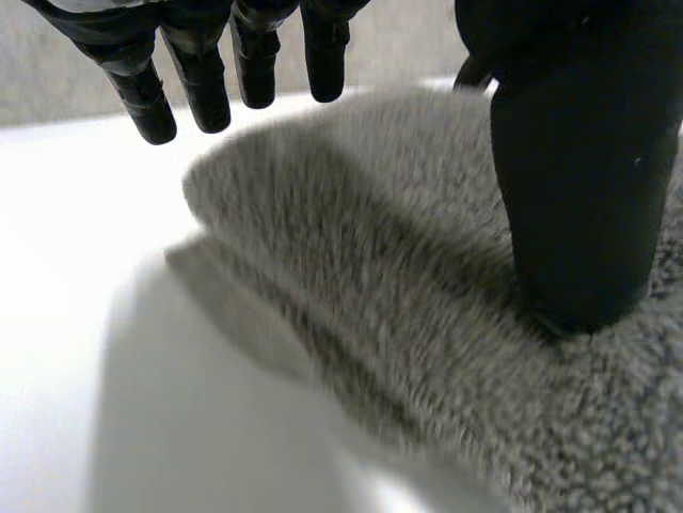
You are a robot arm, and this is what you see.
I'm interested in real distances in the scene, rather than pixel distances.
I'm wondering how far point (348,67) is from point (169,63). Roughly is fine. ~0.28 m.
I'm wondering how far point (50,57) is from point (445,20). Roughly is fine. ~0.60 m.
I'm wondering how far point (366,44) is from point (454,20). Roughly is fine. ~0.17 m.
